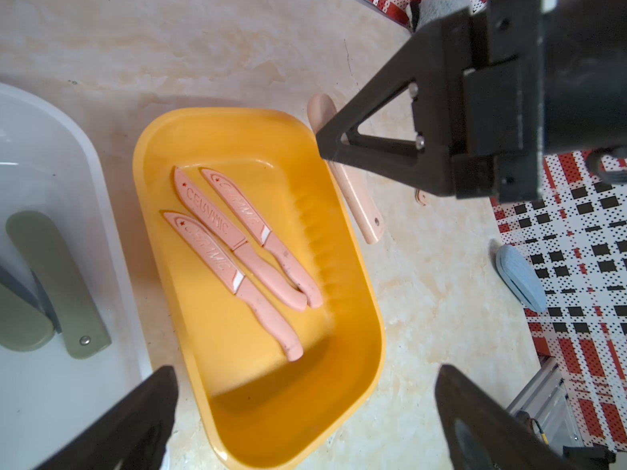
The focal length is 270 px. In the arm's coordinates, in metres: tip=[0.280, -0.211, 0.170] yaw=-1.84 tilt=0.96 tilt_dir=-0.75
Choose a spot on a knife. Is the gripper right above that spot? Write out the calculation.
Knife: pixel (201, 241)
Where the gripper would land: (198, 351)
Gap right in the image ≈ -0.010 m
Gap up in the image ≈ 0.085 m
Image right, in the arm's axes = (cos(yaw), sin(yaw)) = (cos(-1.84), sin(-1.84)) = (-0.266, -0.964)
Image up, in the arm's axes = (-sin(yaw), cos(yaw)) = (0.964, -0.266)
Move = gap right × image right + gap up × image up = -0.010 × (-0.266, -0.964) + 0.085 × (0.964, -0.266) = (0.085, -0.013) m
Target = tip + move = (0.280, -0.211) + (0.085, -0.013) = (0.365, -0.224) m
Distance to move = √(0.085² + (-0.013)²) = 0.086 m
Lined up (within 0.02 m)? 0.086 ≥ 0.02, so no
